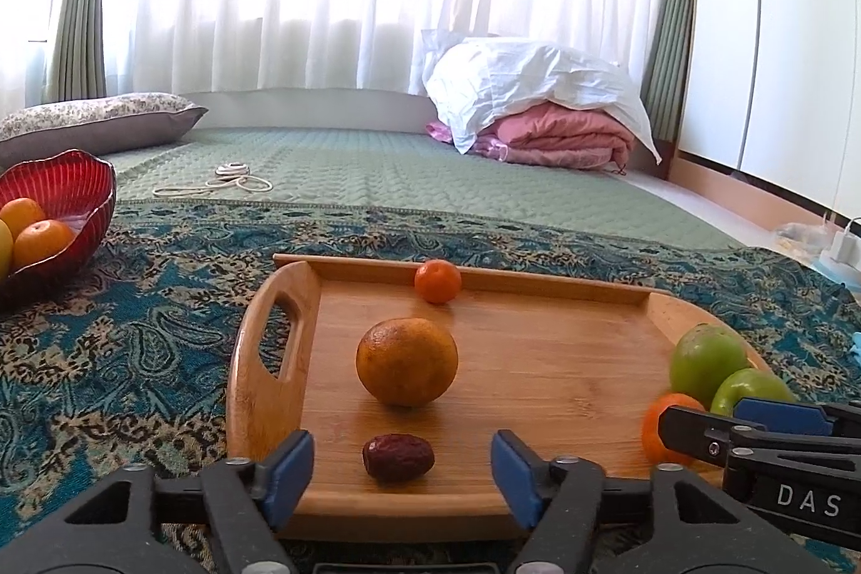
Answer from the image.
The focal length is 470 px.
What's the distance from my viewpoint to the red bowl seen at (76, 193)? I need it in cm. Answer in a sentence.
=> Measured from the camera, the red bowl seen at (76, 193) is 40.4cm away.
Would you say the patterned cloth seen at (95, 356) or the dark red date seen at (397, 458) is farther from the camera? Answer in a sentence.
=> Comparing the patterned cloth seen at (95, 356) with the dark red date seen at (397, 458), the object at greater depth is the patterned cloth.
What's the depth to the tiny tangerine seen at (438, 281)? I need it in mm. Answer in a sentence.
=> Looking through the camera, the tiny tangerine seen at (438, 281) is about 352mm away.
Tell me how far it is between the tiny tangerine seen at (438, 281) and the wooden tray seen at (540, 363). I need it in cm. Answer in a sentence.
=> The direct distance between the tiny tangerine seen at (438, 281) and the wooden tray seen at (540, 363) works out to 10.0cm.
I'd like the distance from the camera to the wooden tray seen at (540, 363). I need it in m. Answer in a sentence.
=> From the lens, the wooden tray seen at (540, 363) is about 0.304m away.
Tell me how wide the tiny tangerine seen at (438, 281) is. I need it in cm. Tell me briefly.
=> The tiny tangerine seen at (438, 281) is approximately 3.7cm in width.
